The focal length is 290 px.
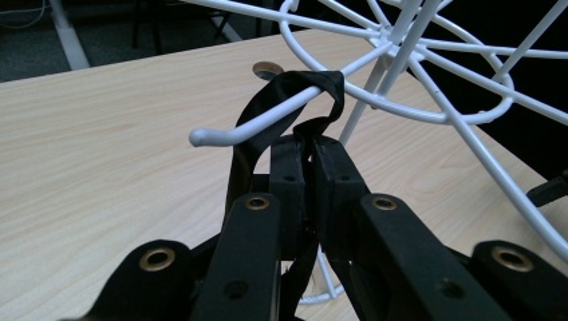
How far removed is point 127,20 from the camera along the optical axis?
1.49 m

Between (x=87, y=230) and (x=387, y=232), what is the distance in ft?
0.86

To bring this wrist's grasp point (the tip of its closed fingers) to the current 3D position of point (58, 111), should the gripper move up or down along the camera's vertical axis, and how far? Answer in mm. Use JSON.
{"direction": "up", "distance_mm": 55}

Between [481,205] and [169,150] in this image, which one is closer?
[169,150]

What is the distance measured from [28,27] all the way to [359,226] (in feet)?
6.02

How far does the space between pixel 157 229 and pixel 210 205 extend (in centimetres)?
5.1

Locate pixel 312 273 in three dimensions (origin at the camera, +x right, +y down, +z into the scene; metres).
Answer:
(0.025, 0.101, 0.259)

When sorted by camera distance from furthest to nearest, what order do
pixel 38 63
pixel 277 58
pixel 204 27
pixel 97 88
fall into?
pixel 204 27 → pixel 38 63 → pixel 277 58 → pixel 97 88

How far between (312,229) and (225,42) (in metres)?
1.59

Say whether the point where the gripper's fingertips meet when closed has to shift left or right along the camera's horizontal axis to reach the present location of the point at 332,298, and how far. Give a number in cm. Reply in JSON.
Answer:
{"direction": "right", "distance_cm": 3.2}

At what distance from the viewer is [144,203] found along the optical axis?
268 millimetres

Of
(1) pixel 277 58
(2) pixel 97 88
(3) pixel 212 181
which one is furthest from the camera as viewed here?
(1) pixel 277 58

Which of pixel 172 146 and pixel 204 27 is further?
pixel 204 27

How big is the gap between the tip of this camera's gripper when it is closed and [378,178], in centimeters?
25.8

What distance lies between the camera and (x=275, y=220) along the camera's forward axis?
0.07m

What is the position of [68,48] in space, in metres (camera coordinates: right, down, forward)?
(-0.935, -0.487, 1.252)

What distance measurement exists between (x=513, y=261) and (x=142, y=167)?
29.9 centimetres

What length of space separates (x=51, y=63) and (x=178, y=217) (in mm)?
1385

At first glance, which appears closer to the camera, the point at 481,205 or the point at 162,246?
the point at 162,246

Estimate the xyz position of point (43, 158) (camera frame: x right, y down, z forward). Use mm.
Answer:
(-229, -2, 274)

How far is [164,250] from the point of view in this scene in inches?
2.49

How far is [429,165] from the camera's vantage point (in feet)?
1.25

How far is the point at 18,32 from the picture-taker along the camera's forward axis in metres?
1.29

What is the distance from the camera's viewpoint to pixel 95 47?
131.9 centimetres

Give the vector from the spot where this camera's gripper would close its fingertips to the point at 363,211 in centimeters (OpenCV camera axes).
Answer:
(1.0, 1.1, -3.9)

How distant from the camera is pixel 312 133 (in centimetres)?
11.3

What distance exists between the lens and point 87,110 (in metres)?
0.32
